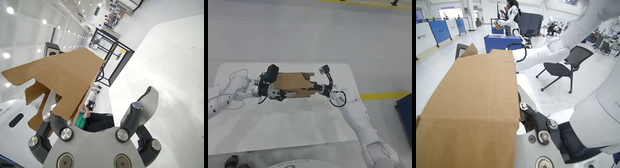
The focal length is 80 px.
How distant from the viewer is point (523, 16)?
4728mm

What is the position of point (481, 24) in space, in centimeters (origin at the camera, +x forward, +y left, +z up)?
(638.4, 294.8, 543.7)

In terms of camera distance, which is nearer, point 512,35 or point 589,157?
point 589,157

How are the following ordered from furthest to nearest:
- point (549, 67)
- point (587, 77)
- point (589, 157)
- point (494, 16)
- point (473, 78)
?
point (494, 16) → point (587, 77) → point (549, 67) → point (589, 157) → point (473, 78)

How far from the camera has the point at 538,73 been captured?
1.991 metres

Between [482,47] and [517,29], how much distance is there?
1.960 m

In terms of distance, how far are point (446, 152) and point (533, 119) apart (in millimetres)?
73

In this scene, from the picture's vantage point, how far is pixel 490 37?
3.965ft

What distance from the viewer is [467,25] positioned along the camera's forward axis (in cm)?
577.6

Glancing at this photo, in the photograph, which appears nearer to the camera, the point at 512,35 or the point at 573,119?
the point at 573,119

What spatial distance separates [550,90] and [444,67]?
2.702 m

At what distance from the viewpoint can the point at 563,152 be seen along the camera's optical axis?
0.656 m

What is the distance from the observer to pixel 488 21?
5.979 metres

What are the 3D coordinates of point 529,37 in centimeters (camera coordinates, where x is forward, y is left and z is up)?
(314.0, -60.4, 203.2)

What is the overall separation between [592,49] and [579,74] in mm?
4508

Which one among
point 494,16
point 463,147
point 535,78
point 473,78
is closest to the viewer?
point 463,147

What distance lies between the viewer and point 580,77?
6.615 ft

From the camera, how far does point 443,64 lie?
79.99 inches

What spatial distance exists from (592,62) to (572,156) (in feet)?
12.953

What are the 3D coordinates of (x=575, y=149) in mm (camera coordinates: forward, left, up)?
(619, -535, -569)

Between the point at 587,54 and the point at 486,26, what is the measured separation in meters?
7.378

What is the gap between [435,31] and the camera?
9.728 ft
